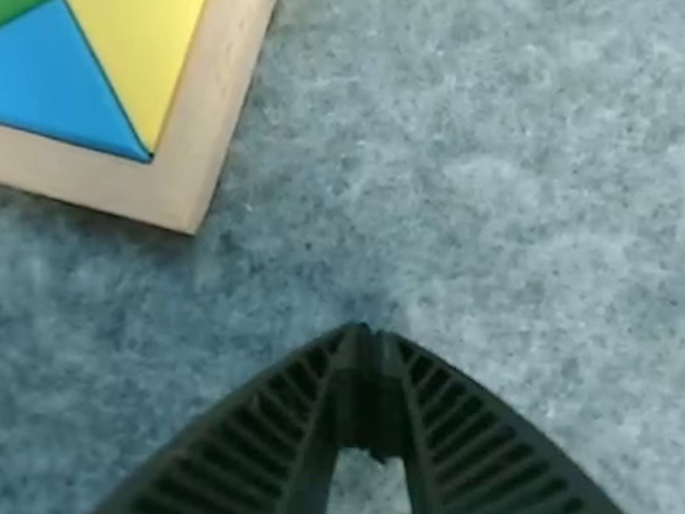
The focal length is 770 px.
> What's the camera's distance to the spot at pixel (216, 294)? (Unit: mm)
136 mm.
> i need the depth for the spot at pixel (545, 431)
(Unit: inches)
5.1 in.
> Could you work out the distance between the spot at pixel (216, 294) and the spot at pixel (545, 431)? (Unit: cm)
6.1 cm.
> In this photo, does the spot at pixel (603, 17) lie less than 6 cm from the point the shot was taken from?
No.
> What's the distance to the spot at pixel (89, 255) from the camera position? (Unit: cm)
13.8 cm.
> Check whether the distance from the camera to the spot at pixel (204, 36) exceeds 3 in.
Yes.
